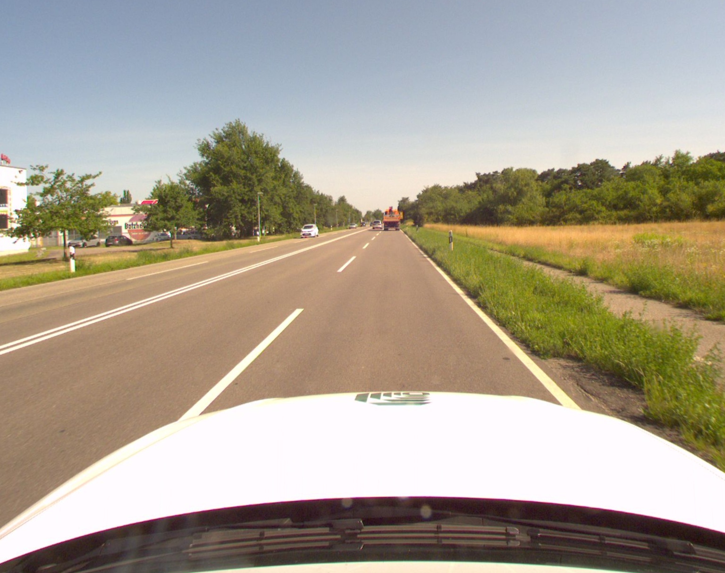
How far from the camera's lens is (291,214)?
74.6 m

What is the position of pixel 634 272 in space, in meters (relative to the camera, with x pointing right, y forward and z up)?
(5.75, 9.45, 0.29)

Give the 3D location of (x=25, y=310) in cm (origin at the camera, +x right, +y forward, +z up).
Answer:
(-662, 957, -41)

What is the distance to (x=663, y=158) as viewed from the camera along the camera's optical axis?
67.9 m

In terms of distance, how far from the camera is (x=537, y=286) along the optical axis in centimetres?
875

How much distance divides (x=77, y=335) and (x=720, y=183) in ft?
207

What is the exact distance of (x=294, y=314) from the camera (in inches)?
312

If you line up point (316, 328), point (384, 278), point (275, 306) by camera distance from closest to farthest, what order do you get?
point (316, 328)
point (275, 306)
point (384, 278)

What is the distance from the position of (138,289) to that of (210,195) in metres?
51.5

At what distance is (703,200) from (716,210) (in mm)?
3095

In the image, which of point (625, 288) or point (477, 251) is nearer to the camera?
point (625, 288)

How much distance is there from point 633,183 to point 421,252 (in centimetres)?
6080

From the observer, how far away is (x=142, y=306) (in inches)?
354

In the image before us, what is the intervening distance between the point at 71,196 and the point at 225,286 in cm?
2533

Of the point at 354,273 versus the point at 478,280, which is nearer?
the point at 478,280

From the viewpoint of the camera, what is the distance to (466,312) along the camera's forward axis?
767cm

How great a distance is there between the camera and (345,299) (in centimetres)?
913

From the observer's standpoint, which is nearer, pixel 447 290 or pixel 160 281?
pixel 447 290

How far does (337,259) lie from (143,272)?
7.29 metres

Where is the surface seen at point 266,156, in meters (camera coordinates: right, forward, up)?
(-13.14, 61.80, 17.74)

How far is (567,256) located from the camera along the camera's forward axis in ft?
52.9

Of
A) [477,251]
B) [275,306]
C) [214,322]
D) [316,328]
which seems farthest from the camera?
[477,251]

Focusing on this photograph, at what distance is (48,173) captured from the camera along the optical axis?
2819 cm
